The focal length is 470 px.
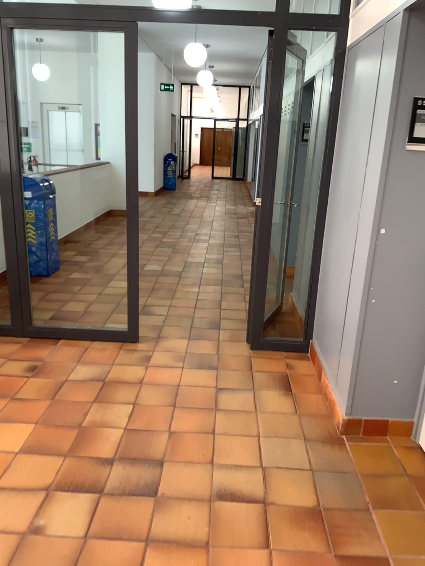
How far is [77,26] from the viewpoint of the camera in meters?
3.15

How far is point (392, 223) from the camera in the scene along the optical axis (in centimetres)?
236

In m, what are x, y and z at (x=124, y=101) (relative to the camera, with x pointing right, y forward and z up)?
(-0.78, 4.23, 1.56)

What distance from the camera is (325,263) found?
3.37 m

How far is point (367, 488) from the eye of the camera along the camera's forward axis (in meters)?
2.27

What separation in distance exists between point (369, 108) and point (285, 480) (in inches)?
76.2

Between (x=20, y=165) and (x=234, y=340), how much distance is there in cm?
213

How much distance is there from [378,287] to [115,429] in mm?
1613

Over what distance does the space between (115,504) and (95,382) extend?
111 cm

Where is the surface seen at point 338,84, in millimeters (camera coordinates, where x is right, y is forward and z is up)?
(810, 3027, 1230)

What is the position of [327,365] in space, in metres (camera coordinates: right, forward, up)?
(0.78, 3.18, -0.59)

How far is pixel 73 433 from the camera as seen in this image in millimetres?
2562

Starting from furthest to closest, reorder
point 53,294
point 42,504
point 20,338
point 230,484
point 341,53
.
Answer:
1. point 53,294
2. point 20,338
3. point 341,53
4. point 230,484
5. point 42,504

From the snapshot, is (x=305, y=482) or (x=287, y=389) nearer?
(x=305, y=482)

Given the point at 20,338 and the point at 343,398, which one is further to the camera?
the point at 20,338

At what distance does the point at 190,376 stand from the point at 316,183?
1.67 m

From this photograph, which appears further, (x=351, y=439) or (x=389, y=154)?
(x=351, y=439)

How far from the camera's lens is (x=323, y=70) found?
3.21m

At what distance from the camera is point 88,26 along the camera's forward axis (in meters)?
3.17

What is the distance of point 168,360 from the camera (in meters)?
3.48

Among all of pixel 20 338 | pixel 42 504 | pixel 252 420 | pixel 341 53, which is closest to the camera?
pixel 42 504

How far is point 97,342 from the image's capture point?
12.1 ft

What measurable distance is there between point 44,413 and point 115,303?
72.6 inches
